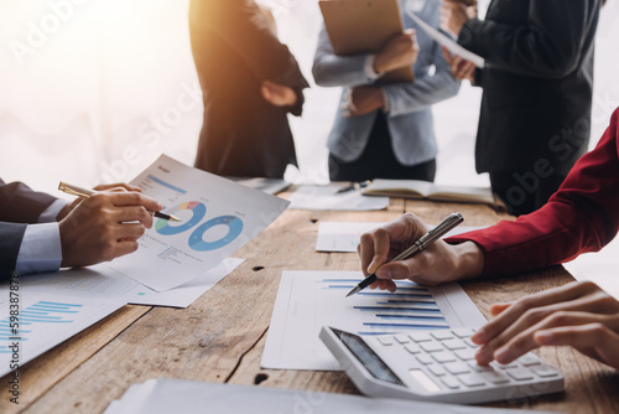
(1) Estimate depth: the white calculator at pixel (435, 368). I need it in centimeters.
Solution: Relative to the camera, the white calculator at pixel (435, 368) sits at a depth of 56.5 cm.
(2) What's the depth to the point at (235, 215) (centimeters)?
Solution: The point at (235, 215) is at a depth of 86.9 cm.
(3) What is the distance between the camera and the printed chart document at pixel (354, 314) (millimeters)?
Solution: In this image, the depth of the printed chart document at pixel (354, 314) is roughly 686 mm.
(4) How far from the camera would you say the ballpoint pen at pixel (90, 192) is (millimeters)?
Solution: Along the camera's viewing axis, the ballpoint pen at pixel (90, 192) is 862 mm out.
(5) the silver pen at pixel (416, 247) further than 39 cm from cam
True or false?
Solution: true
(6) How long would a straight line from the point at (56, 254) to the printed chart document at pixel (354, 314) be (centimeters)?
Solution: As the crow flies, the point at (56, 254) to the printed chart document at pixel (354, 314) is 33.1 cm.
